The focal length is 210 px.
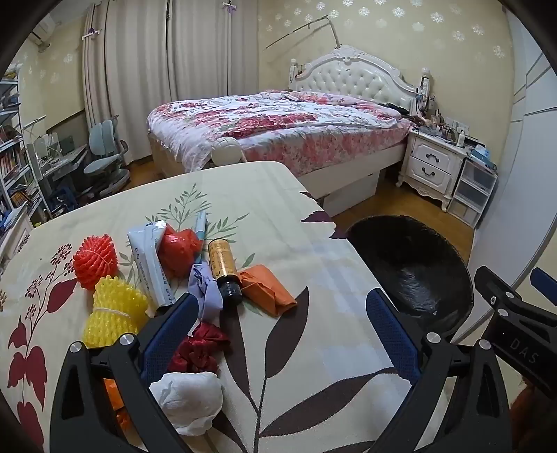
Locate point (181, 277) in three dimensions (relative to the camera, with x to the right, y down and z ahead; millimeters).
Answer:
(-100, 44, 201)

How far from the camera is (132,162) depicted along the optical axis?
7.291 ft

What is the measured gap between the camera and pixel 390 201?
4.917 feet

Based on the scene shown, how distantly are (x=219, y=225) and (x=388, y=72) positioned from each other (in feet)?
7.641

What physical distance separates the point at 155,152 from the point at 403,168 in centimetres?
234.6

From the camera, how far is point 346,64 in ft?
5.741

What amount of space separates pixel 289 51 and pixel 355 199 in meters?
2.571

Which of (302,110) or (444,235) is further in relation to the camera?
(444,235)

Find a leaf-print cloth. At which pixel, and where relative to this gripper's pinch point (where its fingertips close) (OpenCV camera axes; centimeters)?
[296,244], offset (1.9, -2.3, 11.2)

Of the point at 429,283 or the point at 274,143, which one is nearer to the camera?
the point at 429,283

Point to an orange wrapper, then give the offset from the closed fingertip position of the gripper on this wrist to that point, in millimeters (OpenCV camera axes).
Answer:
(268,289), offset (-9, 11, 42)

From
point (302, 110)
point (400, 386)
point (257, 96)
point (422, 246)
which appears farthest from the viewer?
point (257, 96)

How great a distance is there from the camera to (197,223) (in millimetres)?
248

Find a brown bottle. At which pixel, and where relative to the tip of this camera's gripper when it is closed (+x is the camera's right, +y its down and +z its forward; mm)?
(225, 272), offset (-48, -2, 51)

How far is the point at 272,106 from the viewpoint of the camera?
1.143 metres

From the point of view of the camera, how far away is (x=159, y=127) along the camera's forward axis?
108.2 cm

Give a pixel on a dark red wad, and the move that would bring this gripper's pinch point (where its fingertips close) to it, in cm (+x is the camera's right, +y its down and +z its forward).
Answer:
(200, 348), offset (-5.6, 4.7, -0.1)

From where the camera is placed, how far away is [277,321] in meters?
0.171

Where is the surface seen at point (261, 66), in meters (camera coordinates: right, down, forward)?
(-0.281, -2.614, 2.560)

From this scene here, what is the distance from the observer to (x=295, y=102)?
1374mm

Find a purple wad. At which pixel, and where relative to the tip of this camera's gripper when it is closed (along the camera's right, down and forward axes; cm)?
(205, 296), offset (-5.7, 1.3, 2.3)

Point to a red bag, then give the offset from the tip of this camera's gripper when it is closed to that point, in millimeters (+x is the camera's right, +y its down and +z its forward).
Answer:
(179,247), offset (-94, -22, 56)

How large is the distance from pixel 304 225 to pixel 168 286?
0.178m
